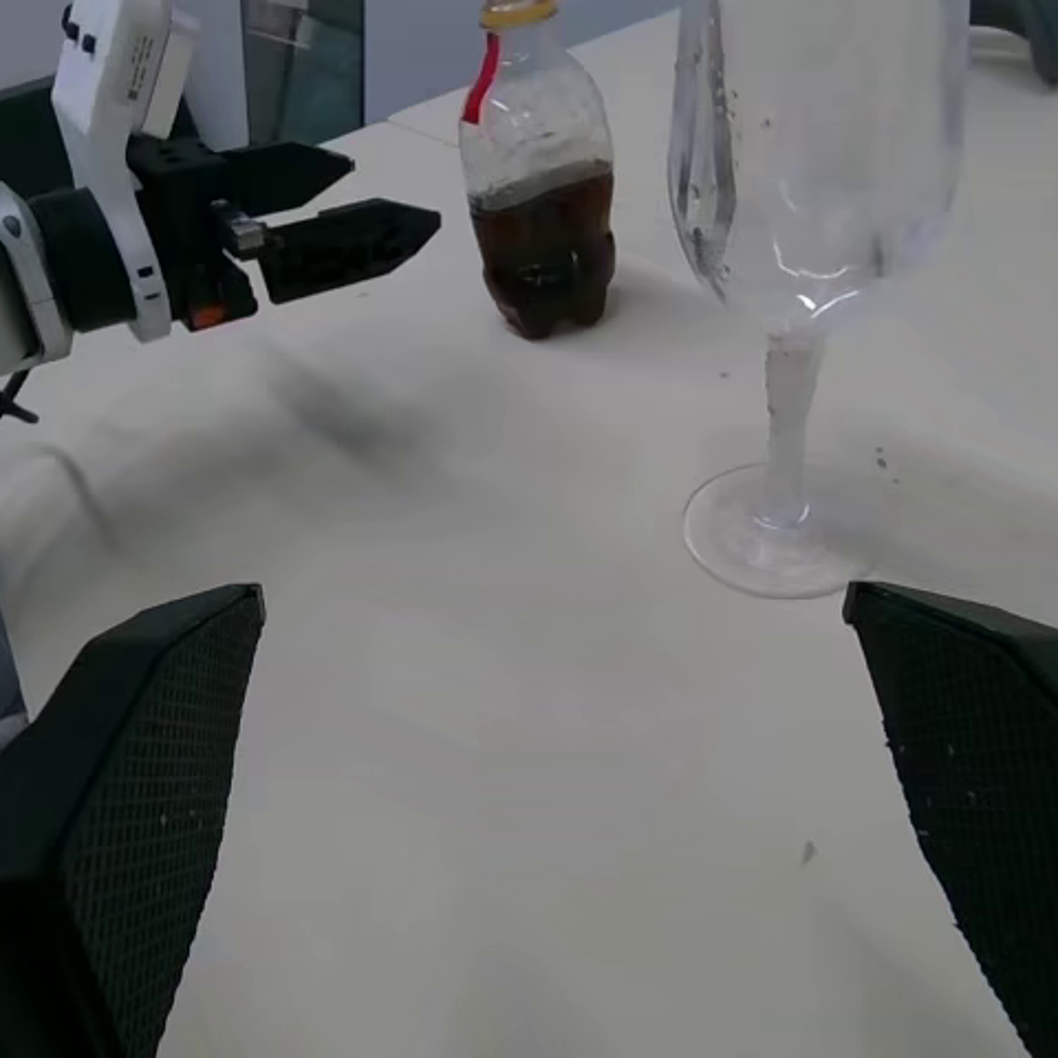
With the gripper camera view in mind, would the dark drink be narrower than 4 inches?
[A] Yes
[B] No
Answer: [A]
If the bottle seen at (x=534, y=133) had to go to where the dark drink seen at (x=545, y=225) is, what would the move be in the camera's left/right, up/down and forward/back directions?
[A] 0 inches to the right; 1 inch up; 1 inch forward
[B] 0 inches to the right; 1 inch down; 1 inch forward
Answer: [B]
